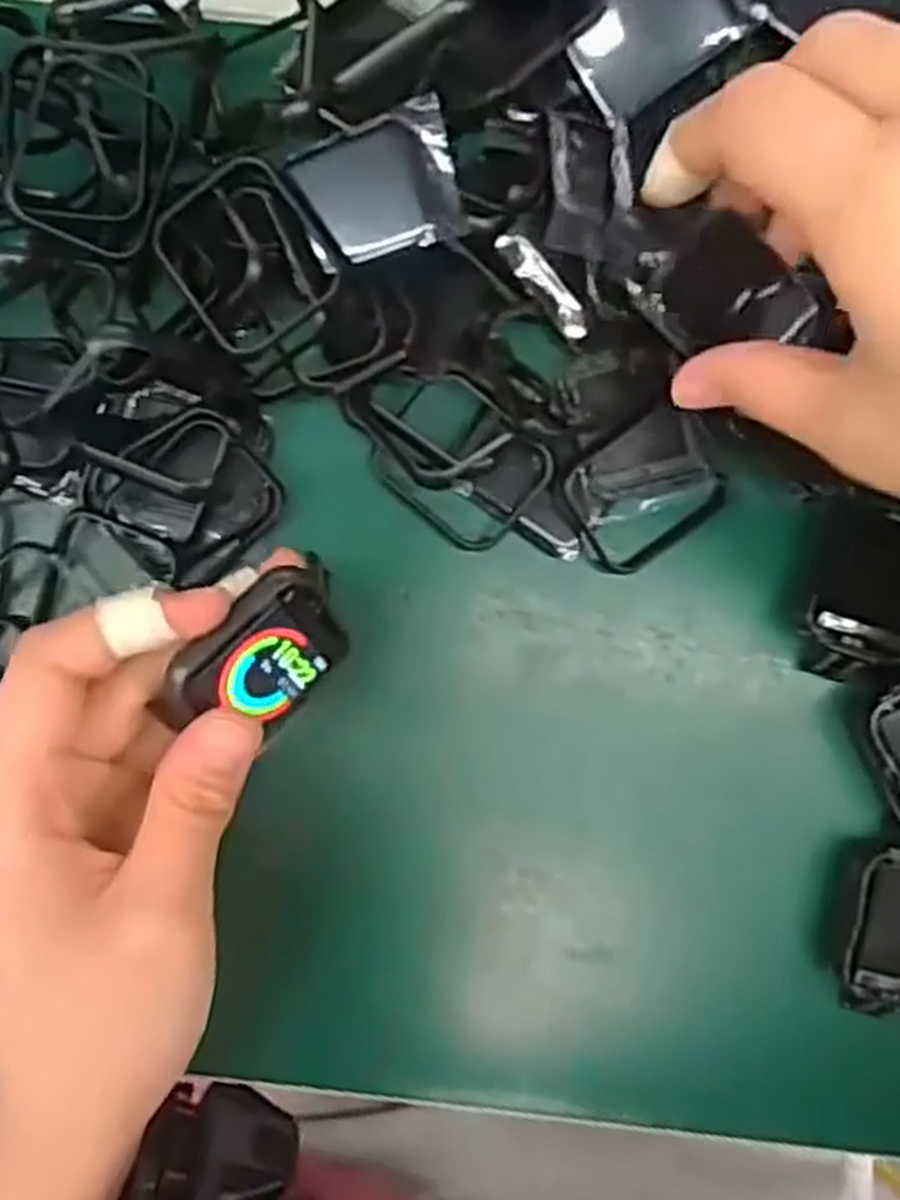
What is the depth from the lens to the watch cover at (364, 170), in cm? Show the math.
Edges: (291, 188), (442, 121)
Real size parallel to the image plane ≈ 4.1 cm
Size in the image = sqrt((442 - 291)^2 + (188 - 121)^2) = 165 px
Focal length ≈ 950 px
Distance from the camera = focal length * real size / size in the image = 950 * 4.1 / 165 = 23.6 cm
